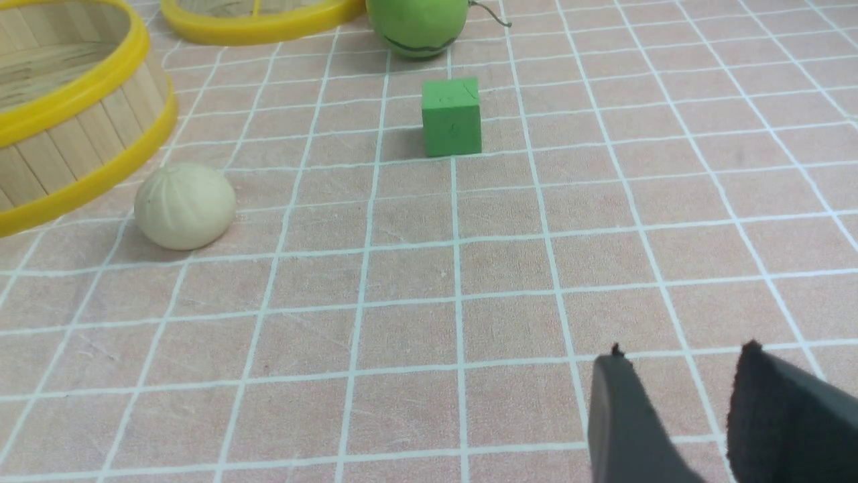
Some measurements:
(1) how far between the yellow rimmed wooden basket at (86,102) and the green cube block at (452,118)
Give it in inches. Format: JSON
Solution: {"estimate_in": 8.5}
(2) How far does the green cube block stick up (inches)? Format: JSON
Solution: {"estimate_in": 1.4}
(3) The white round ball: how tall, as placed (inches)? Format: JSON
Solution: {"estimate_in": 1.5}
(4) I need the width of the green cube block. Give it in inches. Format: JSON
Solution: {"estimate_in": 1.3}
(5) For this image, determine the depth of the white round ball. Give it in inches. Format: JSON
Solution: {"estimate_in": 12.6}
